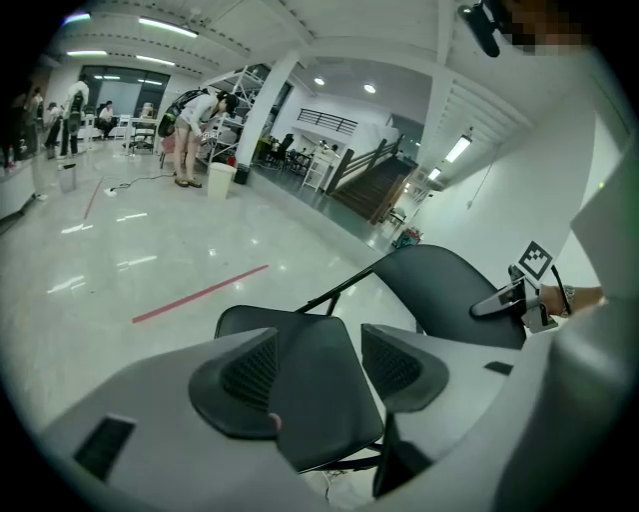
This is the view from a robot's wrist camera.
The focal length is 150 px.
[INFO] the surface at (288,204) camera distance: 220.9 centimeters
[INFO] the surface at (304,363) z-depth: 34.7 centimeters
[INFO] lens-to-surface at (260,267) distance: 109.1 centimeters
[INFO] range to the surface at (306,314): 48.3 centimeters
